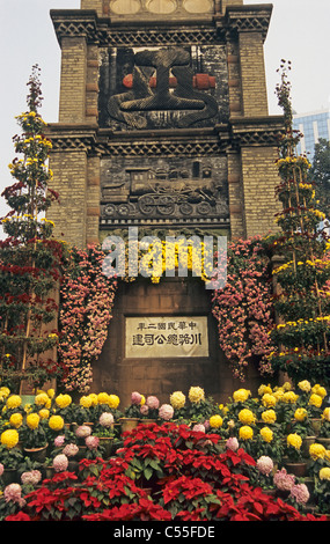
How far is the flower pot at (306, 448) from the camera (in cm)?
593.0
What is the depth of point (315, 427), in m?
6.340
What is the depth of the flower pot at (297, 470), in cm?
558.6
